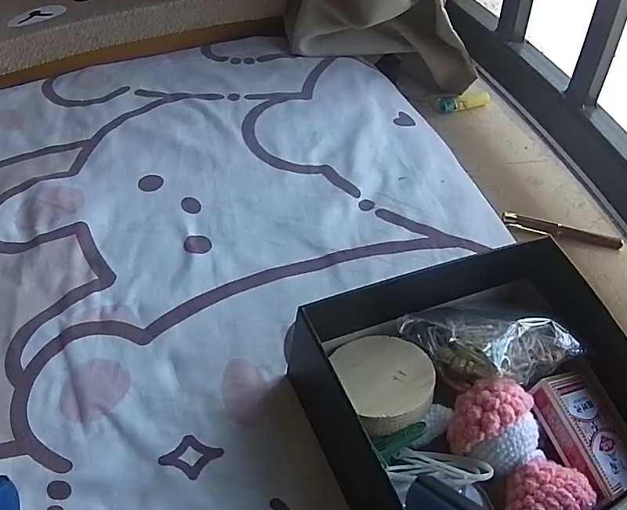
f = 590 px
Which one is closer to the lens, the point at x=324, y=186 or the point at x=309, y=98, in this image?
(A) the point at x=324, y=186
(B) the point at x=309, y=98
(A)
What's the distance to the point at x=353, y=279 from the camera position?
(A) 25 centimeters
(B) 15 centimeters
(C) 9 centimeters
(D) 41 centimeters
(D)
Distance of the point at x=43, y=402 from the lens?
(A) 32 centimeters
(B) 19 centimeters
(A)
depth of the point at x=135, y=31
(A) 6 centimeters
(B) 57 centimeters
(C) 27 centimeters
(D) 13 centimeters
(B)
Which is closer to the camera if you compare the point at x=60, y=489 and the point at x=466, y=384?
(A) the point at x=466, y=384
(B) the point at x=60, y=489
(B)
